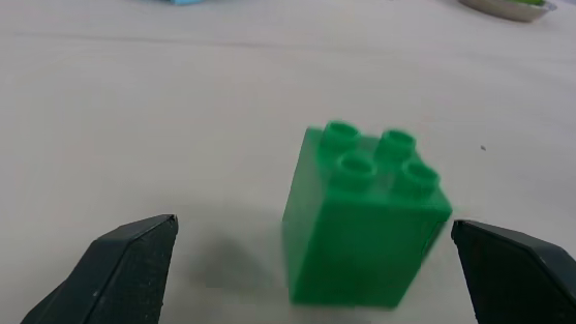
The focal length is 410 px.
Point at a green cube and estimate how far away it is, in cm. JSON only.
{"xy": [364, 217], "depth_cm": 9.6}
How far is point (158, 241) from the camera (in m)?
0.09
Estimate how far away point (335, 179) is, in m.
0.09
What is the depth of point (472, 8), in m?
0.47
